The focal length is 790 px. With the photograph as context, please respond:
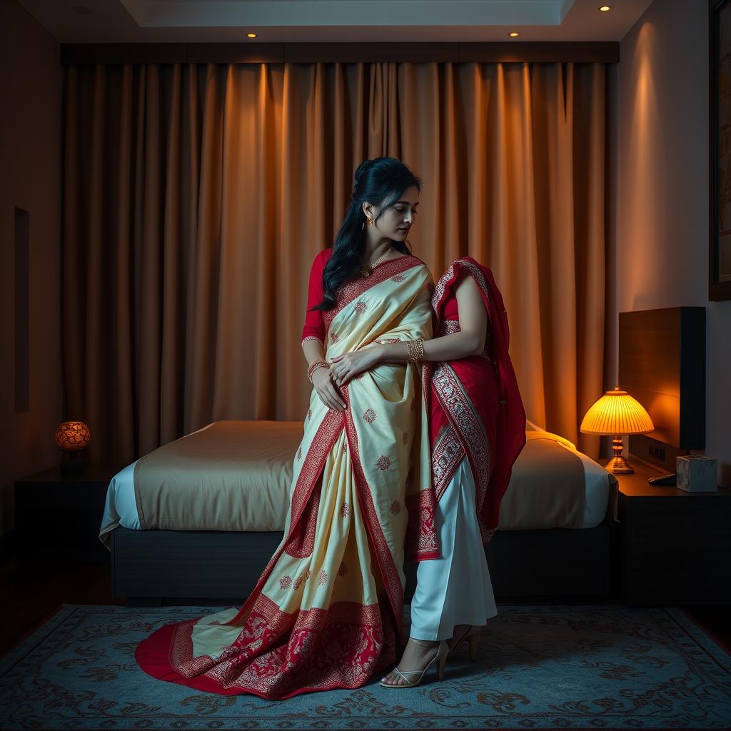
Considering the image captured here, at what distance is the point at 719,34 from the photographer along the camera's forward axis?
2969 millimetres

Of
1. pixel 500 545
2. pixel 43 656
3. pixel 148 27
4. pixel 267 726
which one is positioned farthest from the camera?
pixel 148 27

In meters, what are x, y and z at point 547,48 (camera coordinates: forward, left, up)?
(4.24, -0.98, 1.70)

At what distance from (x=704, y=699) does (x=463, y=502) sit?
0.81m

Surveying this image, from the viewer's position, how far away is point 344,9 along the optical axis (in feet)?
13.2

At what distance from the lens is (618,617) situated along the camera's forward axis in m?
2.74

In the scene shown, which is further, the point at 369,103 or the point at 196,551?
the point at 369,103

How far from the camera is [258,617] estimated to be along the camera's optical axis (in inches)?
88.9

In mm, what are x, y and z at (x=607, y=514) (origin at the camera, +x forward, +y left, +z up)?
(2859, -877, -539)

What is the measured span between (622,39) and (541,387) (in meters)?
1.89

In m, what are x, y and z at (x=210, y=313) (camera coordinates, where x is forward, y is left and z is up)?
(4.43, 0.87, 0.29)

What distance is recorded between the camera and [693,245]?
3252mm

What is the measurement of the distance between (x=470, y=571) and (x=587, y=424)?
1.50m

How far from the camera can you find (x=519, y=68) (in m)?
4.34

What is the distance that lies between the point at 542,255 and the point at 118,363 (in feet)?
7.89

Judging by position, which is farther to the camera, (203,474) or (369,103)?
(369,103)

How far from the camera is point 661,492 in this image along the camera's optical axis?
2.86 m

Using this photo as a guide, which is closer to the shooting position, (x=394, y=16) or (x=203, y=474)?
(x=203, y=474)

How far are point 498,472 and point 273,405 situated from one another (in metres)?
2.35

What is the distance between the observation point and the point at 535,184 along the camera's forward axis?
14.2 feet

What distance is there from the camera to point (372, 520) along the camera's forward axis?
215 centimetres

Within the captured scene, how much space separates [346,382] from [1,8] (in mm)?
2661

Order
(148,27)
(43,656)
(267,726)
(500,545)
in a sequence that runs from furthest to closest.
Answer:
(148,27)
(500,545)
(43,656)
(267,726)
